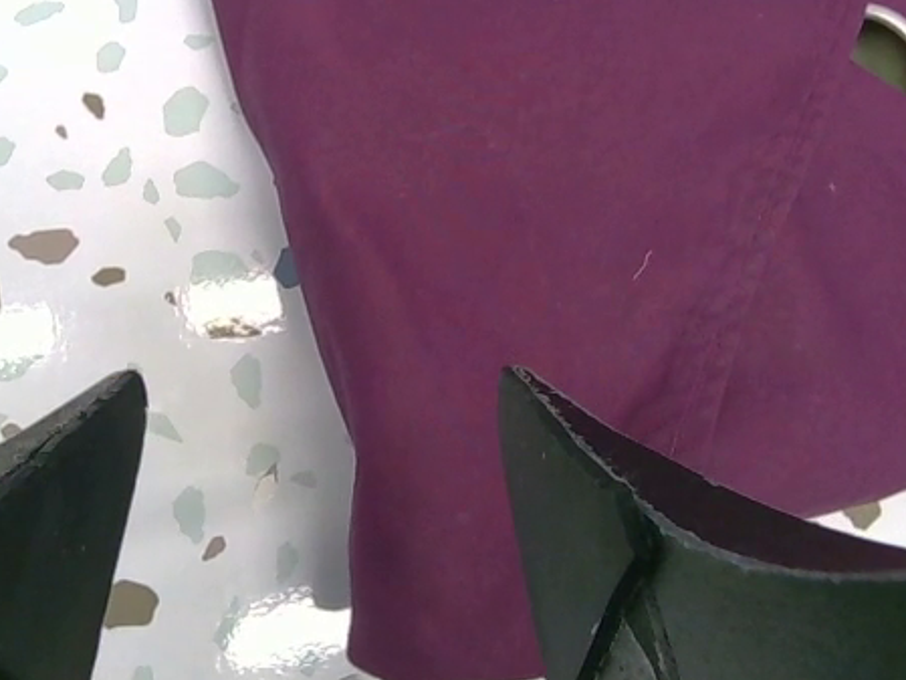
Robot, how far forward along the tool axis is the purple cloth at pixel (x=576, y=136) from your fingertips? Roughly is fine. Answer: 11 cm.
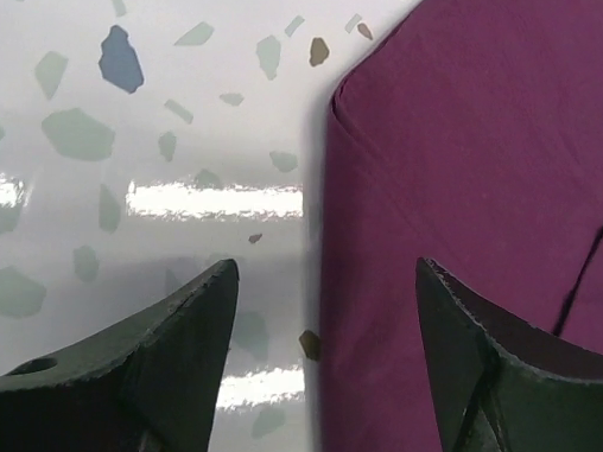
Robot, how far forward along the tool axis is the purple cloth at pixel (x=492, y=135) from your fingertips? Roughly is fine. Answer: 9 cm.
